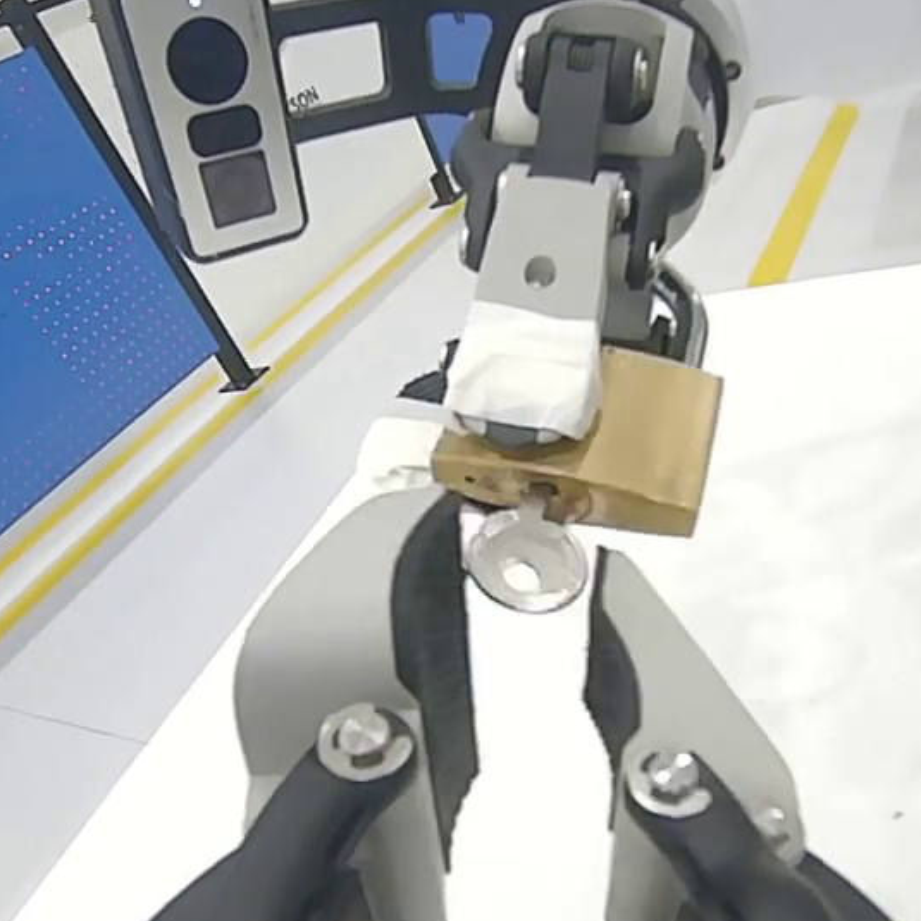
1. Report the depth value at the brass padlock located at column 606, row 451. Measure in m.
0.132 metres.
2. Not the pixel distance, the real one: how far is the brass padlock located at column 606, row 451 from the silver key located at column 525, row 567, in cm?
2.2 centimetres.
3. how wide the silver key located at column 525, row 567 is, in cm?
1.8 centimetres.
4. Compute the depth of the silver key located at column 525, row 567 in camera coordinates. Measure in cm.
13.0 centimetres.
